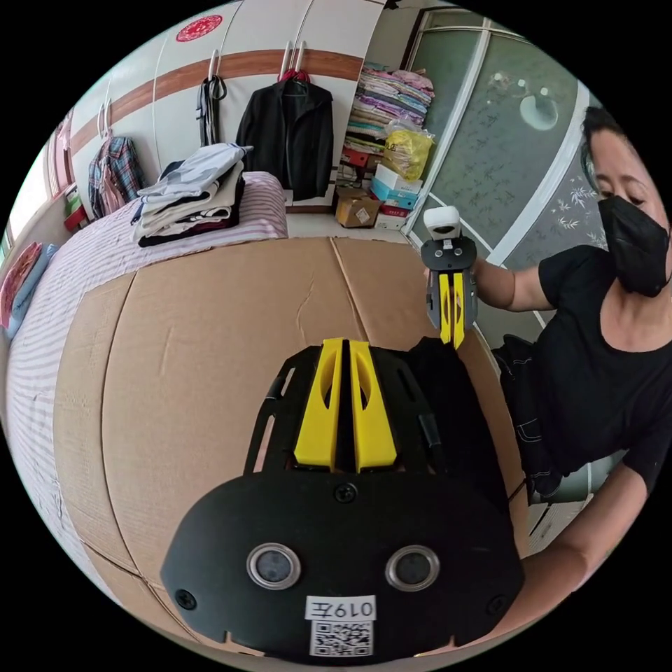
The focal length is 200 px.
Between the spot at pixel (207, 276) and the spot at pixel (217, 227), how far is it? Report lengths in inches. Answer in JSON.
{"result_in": 8.9}
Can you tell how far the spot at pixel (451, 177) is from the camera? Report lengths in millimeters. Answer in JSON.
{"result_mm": 1195}
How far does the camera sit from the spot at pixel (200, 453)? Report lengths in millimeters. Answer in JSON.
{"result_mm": 214}
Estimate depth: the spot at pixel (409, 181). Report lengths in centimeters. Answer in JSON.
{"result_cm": 140.6}
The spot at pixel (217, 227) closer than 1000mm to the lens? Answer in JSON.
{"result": true}
